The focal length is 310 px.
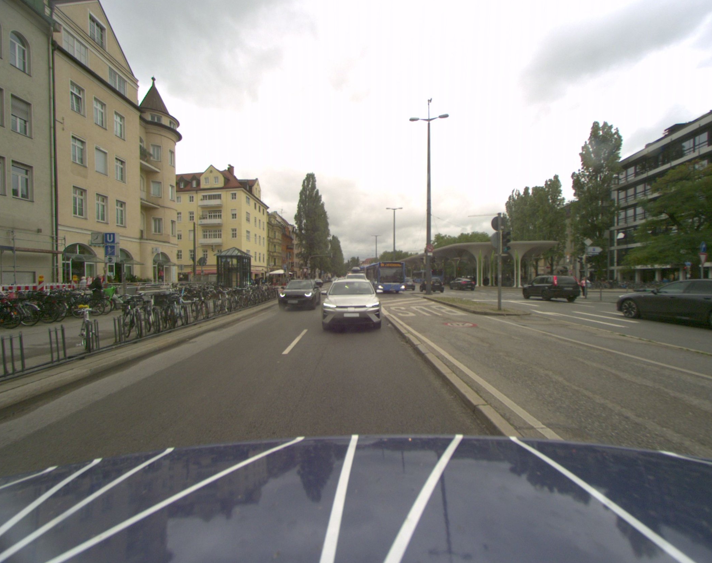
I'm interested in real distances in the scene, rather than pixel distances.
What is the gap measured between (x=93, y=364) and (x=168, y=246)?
100 feet

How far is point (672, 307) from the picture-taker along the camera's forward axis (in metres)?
9.99

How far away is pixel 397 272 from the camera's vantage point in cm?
2967

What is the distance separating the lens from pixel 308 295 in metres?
14.9

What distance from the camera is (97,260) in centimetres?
2429

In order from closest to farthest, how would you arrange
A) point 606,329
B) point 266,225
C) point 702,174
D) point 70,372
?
point 70,372, point 606,329, point 702,174, point 266,225

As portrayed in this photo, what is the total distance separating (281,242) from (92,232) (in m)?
54.8

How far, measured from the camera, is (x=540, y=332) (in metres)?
8.18

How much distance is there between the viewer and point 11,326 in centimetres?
1019

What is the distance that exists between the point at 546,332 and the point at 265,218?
67770 millimetres

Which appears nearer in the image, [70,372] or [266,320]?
[70,372]

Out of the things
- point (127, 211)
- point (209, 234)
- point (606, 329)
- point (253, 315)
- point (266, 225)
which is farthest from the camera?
point (266, 225)

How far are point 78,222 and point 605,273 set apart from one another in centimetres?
7111

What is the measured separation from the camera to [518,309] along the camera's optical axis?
14288 mm

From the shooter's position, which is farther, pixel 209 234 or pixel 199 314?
pixel 209 234

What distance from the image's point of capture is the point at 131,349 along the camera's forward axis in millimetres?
7103

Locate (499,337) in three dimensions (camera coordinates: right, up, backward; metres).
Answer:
(3.52, -1.37, -7.57)

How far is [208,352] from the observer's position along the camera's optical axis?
727 cm

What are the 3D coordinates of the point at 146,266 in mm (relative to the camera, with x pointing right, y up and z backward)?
(-19900, 1363, -29242)

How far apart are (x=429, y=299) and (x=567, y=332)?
1183 centimetres

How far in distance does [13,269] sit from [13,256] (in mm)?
760

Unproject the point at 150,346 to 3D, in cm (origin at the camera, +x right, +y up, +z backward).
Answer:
(-502, -158, -752)
